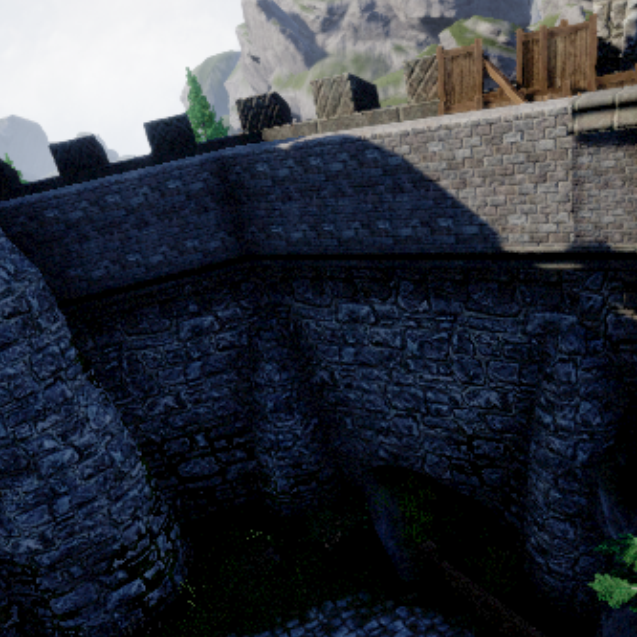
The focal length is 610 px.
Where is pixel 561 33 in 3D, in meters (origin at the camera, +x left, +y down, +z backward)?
(-5.30, -6.12, -13.97)

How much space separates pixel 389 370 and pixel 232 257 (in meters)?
5.08

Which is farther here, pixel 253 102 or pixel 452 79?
pixel 253 102

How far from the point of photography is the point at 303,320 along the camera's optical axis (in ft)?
55.8

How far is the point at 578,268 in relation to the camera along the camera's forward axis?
38.7ft

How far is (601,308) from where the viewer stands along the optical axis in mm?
12254

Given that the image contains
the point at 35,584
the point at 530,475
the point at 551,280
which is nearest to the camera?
the point at 551,280

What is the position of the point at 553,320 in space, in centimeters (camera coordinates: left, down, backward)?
(-496, 10, -1290)

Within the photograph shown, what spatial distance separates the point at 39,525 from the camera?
1421 centimetres

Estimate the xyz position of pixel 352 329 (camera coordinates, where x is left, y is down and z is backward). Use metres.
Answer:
(-0.91, 0.38, -16.13)

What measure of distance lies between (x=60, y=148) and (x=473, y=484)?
1544 cm

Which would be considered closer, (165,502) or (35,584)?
(35,584)

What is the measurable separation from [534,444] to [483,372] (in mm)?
2031

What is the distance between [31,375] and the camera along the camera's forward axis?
13847 mm

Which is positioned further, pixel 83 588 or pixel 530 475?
pixel 83 588

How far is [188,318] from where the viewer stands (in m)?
17.2

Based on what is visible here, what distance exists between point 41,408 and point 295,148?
831 centimetres

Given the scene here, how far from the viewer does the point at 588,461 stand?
12601mm

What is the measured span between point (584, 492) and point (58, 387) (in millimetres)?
12014

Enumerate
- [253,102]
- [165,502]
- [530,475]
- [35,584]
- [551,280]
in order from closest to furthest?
[551,280] → [530,475] → [35,584] → [165,502] → [253,102]

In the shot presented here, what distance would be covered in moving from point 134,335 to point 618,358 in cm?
1221

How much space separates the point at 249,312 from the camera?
1750 centimetres

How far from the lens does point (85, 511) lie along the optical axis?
1454 cm
